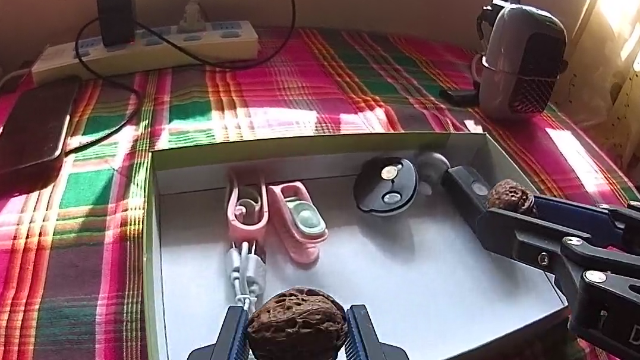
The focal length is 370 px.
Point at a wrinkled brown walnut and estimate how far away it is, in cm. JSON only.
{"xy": [296, 335], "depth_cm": 10.2}
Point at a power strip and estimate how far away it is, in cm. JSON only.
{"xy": [234, 40], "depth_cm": 34.7}
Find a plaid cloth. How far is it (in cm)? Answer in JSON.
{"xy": [39, 324], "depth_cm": 15.0}
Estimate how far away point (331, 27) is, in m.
0.481
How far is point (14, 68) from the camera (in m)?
0.378
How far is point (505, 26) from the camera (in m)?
0.276
